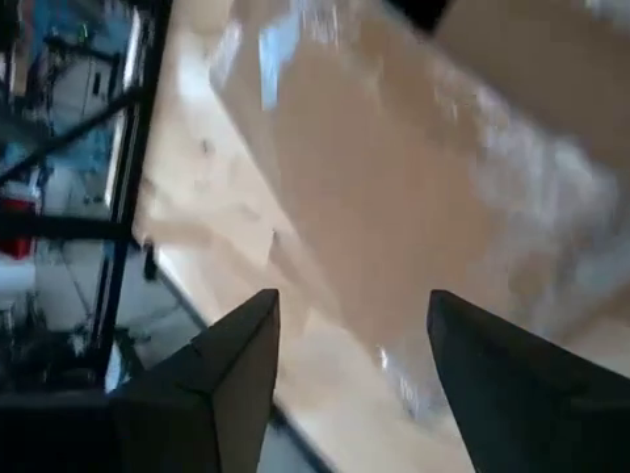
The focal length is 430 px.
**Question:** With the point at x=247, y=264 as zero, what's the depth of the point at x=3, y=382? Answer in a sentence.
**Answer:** The difference in camera distance, the point at x=3, y=382 minus the point at x=247, y=264, is 23.8 centimeters.

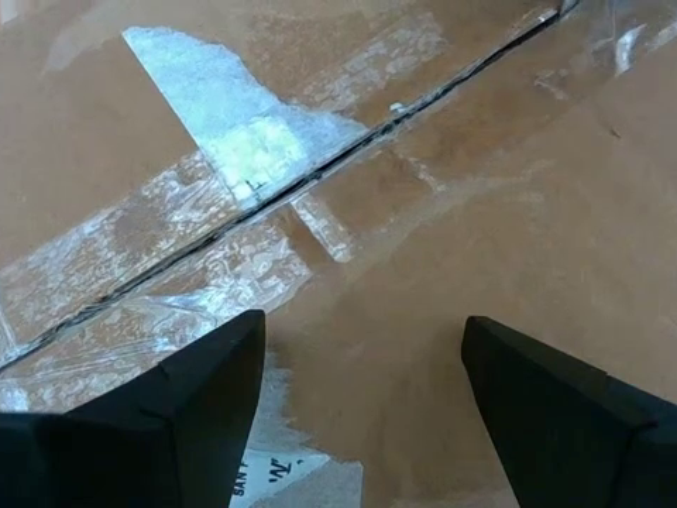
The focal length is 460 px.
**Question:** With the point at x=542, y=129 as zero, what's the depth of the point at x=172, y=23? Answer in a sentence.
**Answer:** The difference in camera distance, the point at x=172, y=23 minus the point at x=542, y=129, is 3.3 centimeters.

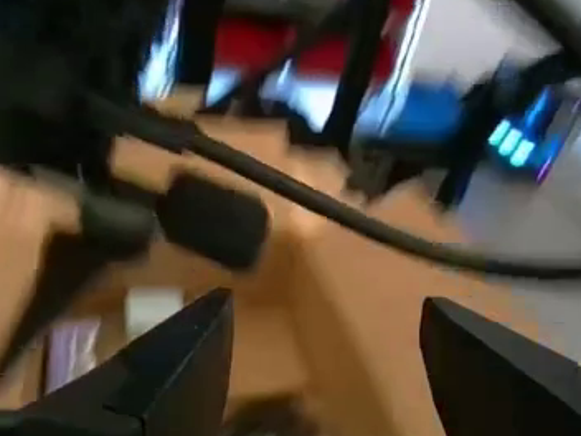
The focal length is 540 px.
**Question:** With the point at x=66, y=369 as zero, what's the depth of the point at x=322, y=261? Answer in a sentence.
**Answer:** The difference in camera distance, the point at x=322, y=261 minus the point at x=66, y=369, is 7.1 centimeters.

